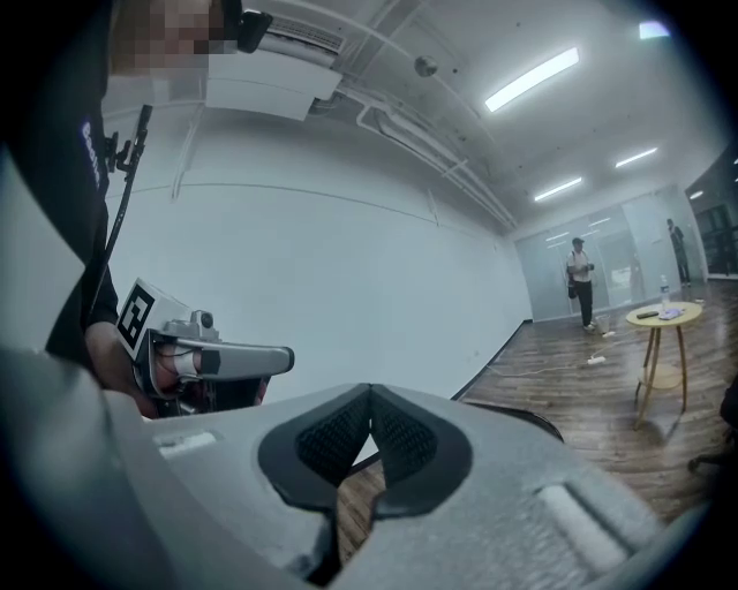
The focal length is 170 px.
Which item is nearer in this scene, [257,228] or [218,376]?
[218,376]

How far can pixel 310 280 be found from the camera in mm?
1057

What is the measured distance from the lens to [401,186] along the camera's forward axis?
1.778 m

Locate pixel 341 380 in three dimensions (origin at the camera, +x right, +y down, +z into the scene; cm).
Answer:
(-18.6, 54.4, 104.2)

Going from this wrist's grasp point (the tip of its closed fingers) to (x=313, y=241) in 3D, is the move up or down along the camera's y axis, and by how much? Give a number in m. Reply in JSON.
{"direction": "up", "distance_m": 0.421}

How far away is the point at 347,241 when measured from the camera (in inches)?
49.47

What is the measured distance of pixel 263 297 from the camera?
0.894 m

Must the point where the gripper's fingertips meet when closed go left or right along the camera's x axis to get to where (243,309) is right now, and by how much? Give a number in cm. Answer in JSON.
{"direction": "left", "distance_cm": 68.7}

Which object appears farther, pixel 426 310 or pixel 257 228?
pixel 426 310

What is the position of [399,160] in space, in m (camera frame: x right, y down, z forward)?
(0.365, -1.734, 1.882)

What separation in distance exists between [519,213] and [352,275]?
16.050 ft

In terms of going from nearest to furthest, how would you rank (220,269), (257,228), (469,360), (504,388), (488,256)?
(220,269) → (257,228) → (504,388) → (469,360) → (488,256)

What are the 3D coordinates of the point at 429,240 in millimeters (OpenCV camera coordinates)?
(656, -626, 1843)

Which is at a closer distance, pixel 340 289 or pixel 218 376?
pixel 218 376

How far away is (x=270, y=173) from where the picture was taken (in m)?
0.997

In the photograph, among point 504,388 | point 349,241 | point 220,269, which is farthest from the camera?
point 504,388

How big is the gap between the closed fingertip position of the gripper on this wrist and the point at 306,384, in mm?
1012

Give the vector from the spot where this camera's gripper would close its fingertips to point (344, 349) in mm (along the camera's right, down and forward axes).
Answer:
(-167, 296, 987)

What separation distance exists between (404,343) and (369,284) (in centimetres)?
56.1

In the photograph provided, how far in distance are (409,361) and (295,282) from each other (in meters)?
1.061

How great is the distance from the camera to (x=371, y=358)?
1187 mm

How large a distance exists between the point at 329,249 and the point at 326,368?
784 mm

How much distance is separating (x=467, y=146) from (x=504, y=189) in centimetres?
190.8

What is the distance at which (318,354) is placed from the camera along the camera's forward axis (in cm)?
100.1

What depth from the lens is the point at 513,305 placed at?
3332 mm

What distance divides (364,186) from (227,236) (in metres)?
1.220

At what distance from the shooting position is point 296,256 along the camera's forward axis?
1.033 metres
